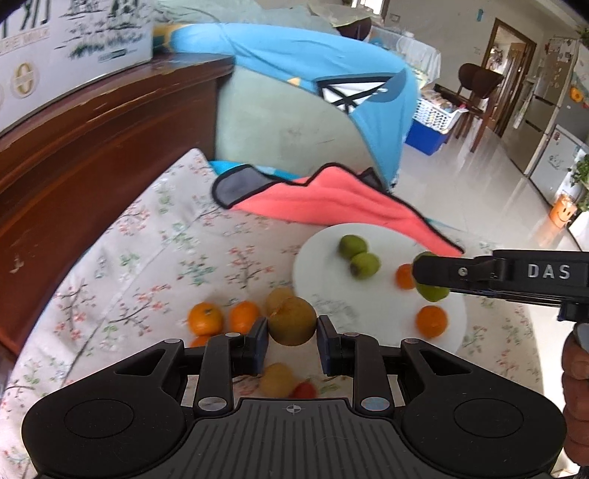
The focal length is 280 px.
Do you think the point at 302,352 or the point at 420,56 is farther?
the point at 420,56

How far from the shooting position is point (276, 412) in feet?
0.182

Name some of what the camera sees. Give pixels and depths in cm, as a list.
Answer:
- floral tablecloth [153,244]: 28.6 cm
- white plate [320,293]: 27.1 cm
- brownish-yellow fruit [292,321]: 13.7 cm

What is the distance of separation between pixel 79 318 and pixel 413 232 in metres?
0.418

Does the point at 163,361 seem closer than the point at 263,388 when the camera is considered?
Yes

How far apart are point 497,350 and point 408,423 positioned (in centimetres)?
31.9

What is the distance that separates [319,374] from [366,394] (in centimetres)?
17.0

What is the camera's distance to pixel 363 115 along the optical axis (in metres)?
0.375

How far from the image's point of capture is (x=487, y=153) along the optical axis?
2.261 m

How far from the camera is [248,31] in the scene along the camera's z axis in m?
0.345

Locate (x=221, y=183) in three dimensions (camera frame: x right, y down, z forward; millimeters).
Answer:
(-102, -79, 376)

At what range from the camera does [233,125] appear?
1.465ft

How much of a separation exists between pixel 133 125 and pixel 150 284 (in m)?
0.172

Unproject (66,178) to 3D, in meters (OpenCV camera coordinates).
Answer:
(-0.204, -0.058, 0.184)

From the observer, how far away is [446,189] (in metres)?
1.324

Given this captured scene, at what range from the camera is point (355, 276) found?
0.296 meters

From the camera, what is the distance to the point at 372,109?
0.367 m

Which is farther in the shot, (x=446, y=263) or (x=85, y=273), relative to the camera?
(x=85, y=273)
